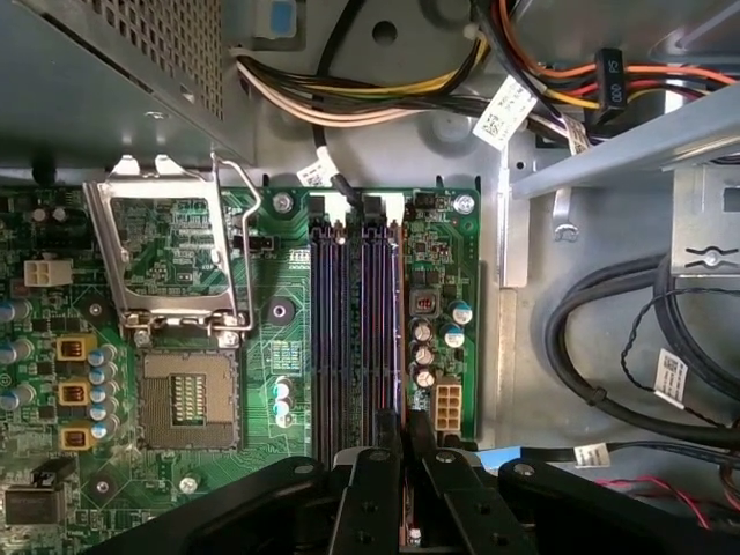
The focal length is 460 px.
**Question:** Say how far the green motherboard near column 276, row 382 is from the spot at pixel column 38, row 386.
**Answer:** I get 9.9 centimeters.

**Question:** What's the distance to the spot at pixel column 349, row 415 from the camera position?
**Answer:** About 18.4 centimeters from the camera.

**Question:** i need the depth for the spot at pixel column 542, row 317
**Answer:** 20.2 centimeters from the camera.

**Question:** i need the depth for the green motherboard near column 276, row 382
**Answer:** I'd say 18.8 centimeters.

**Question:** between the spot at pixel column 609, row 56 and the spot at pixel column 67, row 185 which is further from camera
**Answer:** The spot at pixel column 67, row 185 is the farther one.

